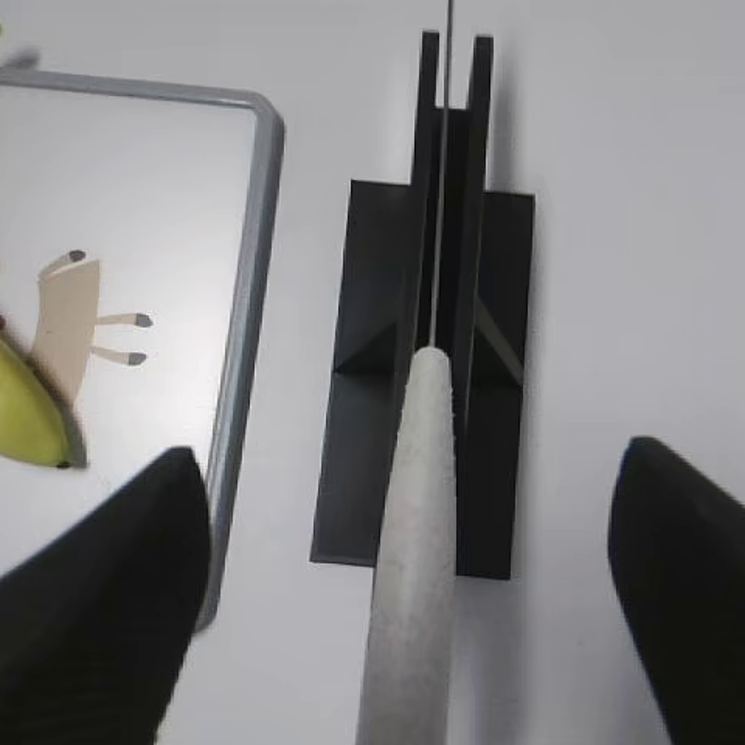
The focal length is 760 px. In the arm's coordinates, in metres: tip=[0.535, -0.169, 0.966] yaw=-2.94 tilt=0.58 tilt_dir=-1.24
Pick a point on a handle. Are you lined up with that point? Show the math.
Handle: at (416, 530)
Where the gripper would land: (429, 490)
Error right in the image ≈ -0.003 m
Error up in the image ≈ -0.008 m
Image right, in the arm's axes = (cos(yaw), sin(yaw)) = (cos(-2.94), sin(-2.94)) = (-0.980, -0.200)
Image up, in the arm's axes = (-sin(yaw), cos(yaw)) = (0.200, -0.980)
Move = error right * image right + error up * image up = -0.003 * (-0.980, -0.200) + (-0.008) * (0.200, -0.980) = (0.001, 0.008) m
Target = tip + move = (0.535, -0.169) + (0.001, 0.008) = (0.536, -0.161) m
Distance to move = sqrt(0.001^2 + 0.008^2) = 0.008 m
Lined up (within 0.02 m)? 0.008 < 0.02, so yes
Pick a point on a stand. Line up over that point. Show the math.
Stand: at (421, 311)
Where the gripper would land: (429, 490)
Error right in the image ≈ -0.002 m
Error up in the image ≈ 0.043 m
Image right, in the arm's axes = (cos(yaw), sin(yaw)) = (cos(-2.94), sin(-2.94)) = (-0.980, -0.200)
Image up, in the arm's axes = (-sin(yaw), cos(yaw)) = (0.200, -0.980)
Move = error right * image right + error up * image up = -0.002 * (-0.980, -0.200) + 0.043 * (0.200, -0.980) = (0.011, -0.042) m
Target = tip + move = (0.535, -0.169) + (0.011, -0.042) = (0.546, -0.211) m
Distance to move = sqrt(0.011^2 + (-0.042)^2) = 0.043 m
Lined up already (within 0.02 m)? 0.043 >= 0.02, so no
